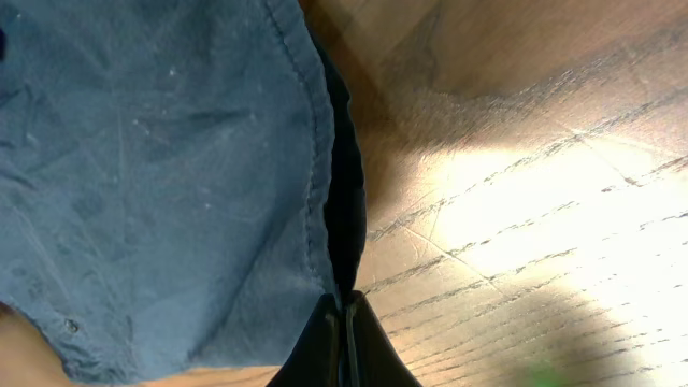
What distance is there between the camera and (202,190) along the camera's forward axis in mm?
172

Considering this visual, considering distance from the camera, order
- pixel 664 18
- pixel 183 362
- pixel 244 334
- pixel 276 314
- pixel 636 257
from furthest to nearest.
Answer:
pixel 183 362 → pixel 244 334 → pixel 276 314 → pixel 636 257 → pixel 664 18

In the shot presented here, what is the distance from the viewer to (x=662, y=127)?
91 millimetres

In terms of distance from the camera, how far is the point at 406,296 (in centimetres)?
15.5

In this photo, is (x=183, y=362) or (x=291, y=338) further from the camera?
(x=183, y=362)

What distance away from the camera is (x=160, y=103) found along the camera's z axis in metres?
0.15

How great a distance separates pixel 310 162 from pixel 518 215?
0.08 m

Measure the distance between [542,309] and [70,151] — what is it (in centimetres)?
25.3

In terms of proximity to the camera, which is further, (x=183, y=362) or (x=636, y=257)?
(x=183, y=362)

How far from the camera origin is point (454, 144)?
116 mm

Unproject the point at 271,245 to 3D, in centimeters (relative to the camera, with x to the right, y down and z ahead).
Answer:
(-3.3, 2.6, 16.8)

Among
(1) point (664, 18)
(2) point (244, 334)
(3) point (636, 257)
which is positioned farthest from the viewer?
(2) point (244, 334)

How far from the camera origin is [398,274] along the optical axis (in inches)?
5.95

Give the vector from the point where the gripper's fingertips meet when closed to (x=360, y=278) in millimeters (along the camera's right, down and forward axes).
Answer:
(9, 5, 67)

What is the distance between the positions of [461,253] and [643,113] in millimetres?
70

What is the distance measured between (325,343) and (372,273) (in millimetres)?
91

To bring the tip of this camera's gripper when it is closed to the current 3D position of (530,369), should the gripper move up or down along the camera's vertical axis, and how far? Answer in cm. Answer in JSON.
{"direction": "down", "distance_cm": 3.9}

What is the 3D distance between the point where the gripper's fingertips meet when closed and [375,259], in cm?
6.0

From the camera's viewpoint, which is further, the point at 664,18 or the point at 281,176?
the point at 281,176

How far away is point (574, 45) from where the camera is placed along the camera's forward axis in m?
0.09

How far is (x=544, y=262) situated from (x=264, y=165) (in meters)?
0.11

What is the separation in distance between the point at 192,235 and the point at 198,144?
60 mm

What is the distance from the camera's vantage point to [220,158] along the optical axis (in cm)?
15.7

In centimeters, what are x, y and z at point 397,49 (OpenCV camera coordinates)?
(1.8, -4.5, 11.0)

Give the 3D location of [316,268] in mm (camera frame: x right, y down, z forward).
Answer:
(-11, 35, 160)

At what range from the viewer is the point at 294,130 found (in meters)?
0.14

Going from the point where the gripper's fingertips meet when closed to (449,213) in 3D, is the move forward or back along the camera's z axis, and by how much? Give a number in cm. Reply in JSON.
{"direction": "forward", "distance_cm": 3.3}
